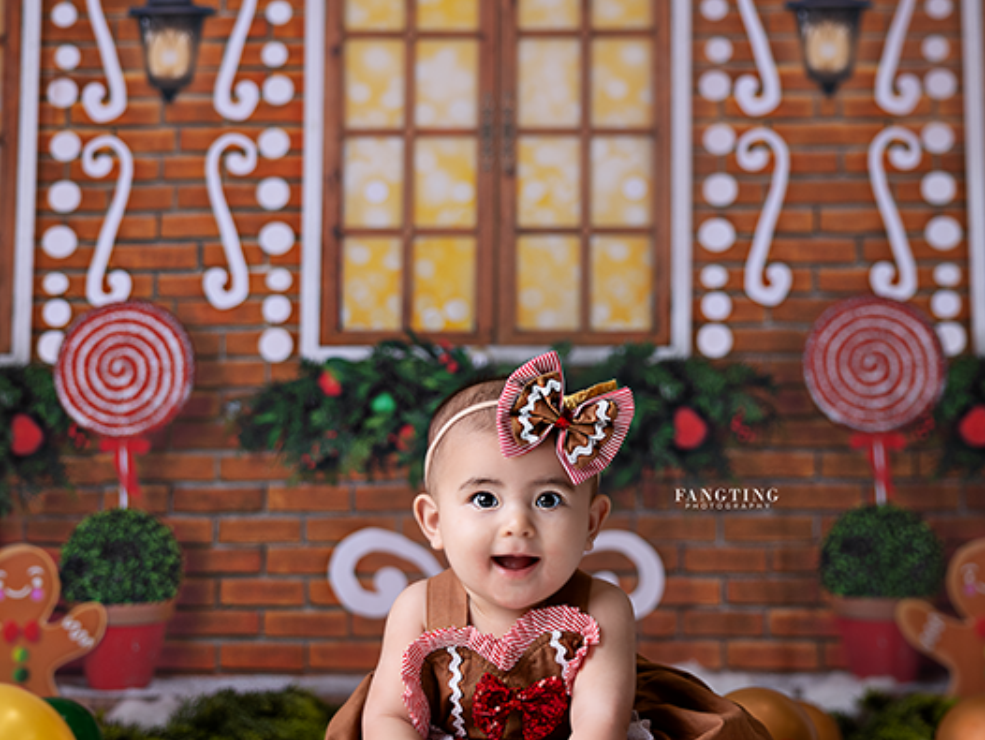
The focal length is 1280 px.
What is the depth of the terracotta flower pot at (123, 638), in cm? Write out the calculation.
Opposite edges: (174, 597), (92, 687)
Actual size ≈ 31.6 cm
Apparent size = sqrt((174 - 92)^2 + (687 - 597)^2) = 122 px
Depth = focal length * actual size / apparent size = 1280 * 31.6 / 122 = 331.5 cm
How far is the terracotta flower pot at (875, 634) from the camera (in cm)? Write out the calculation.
Opposite edges: (842, 654), (917, 654)
Actual size ≈ 19.8 cm
Apparent size = 917 - 842 = 75 px
Depth = focal length * actual size / apparent size = 1280 * 19.8 / 75 = 337.9 cm
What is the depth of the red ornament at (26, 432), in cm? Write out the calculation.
Opposite edges: (23, 413), (23, 456)
Actual size ≈ 11.6 cm
Apparent size = 456 - 413 = 43 px
Depth = focal length * actual size / apparent size = 1280 * 11.6 / 43 = 345.3 cm
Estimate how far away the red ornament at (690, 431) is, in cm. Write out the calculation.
Opposite edges: (686, 406), (686, 450)
Actual size ≈ 11.9 cm
Apparent size = 450 - 406 = 44 px
Depth = focal length * actual size / apparent size = 1280 * 11.9 / 44 = 346.2 cm
